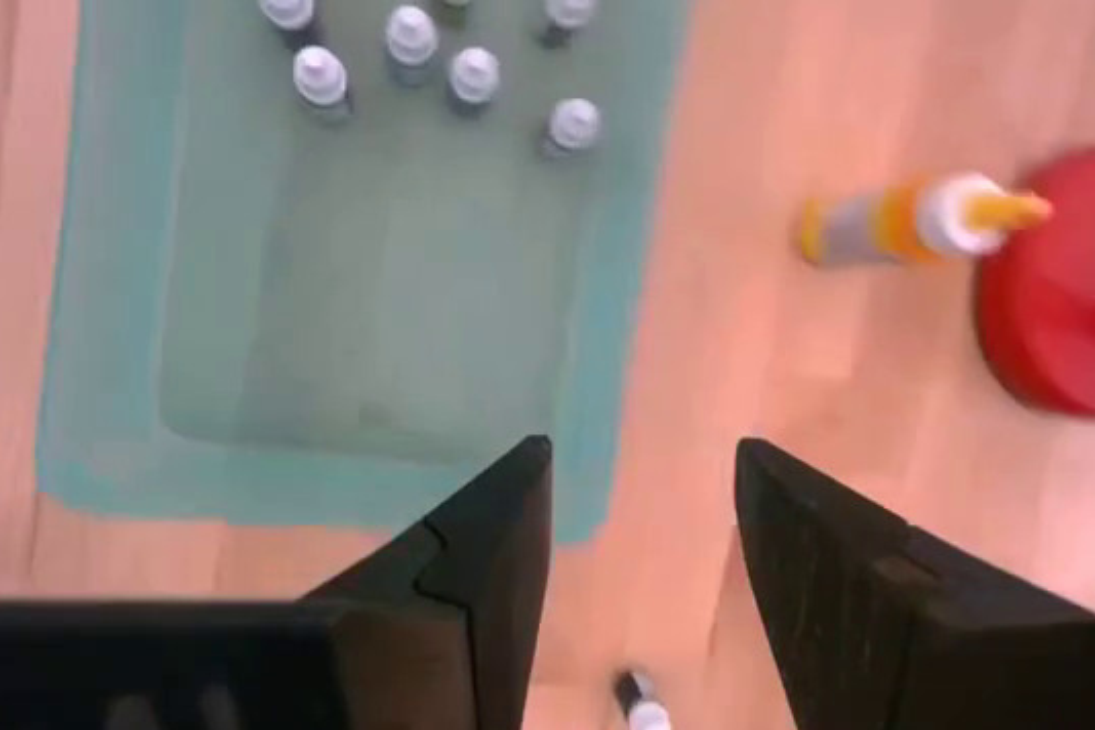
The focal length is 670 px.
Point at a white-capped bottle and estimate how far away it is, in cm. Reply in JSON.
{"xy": [573, 132], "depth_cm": 26.1}
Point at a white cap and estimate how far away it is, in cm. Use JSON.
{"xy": [316, 68], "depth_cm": 23.4}
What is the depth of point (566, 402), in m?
0.311
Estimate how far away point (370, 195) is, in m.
0.280
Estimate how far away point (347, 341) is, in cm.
28.6
